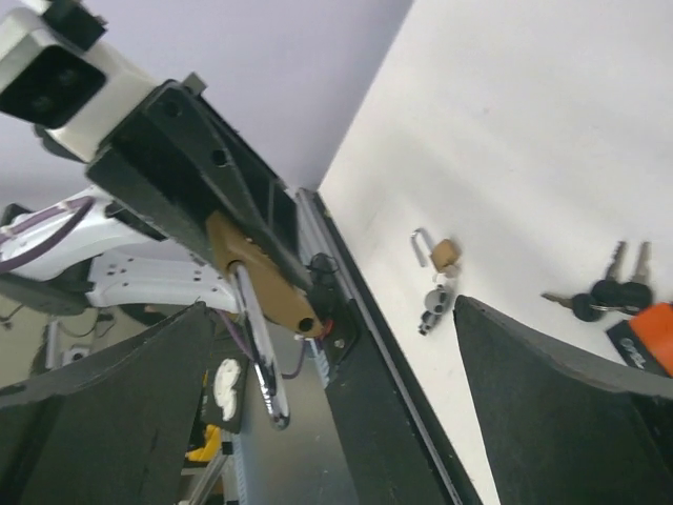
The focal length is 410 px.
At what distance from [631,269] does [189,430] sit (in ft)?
1.037

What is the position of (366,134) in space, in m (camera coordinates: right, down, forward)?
(0.048, -0.205, 0.678)

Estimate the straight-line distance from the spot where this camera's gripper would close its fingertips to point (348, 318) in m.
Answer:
0.447

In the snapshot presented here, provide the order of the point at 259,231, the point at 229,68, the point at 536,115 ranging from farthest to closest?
the point at 229,68 > the point at 536,115 > the point at 259,231

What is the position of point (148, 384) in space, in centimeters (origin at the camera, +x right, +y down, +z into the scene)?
(-4.5, 3.0, 9.7)

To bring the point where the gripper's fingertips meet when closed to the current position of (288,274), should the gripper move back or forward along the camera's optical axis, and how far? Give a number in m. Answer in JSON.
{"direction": "forward", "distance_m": 0.051}

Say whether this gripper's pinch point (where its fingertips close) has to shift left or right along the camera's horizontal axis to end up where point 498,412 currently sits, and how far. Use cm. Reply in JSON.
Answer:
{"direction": "right", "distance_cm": 4.5}

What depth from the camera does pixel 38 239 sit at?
1.290 ft

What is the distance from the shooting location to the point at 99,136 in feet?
0.692

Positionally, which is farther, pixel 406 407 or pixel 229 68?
pixel 229 68

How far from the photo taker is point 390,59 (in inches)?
26.03

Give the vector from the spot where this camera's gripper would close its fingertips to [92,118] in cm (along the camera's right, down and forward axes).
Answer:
(-12.4, -8.8, 5.7)

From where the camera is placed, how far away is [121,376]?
0.085 metres

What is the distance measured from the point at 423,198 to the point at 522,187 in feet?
0.467

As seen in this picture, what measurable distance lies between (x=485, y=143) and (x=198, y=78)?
32.9 cm

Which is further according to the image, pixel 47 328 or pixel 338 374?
pixel 47 328

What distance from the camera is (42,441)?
62mm

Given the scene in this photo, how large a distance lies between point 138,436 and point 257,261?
0.103 m

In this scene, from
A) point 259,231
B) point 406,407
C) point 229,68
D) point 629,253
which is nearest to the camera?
point 259,231

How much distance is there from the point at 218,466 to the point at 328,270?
1.813 feet

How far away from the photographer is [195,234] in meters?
0.212

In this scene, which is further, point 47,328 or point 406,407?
point 47,328

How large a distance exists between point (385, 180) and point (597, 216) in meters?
0.317

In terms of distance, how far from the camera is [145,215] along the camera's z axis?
21.2 centimetres

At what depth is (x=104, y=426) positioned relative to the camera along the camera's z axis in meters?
0.079

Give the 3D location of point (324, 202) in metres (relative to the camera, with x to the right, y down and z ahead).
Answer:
(-0.024, -0.102, 0.760)

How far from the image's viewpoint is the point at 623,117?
325 mm
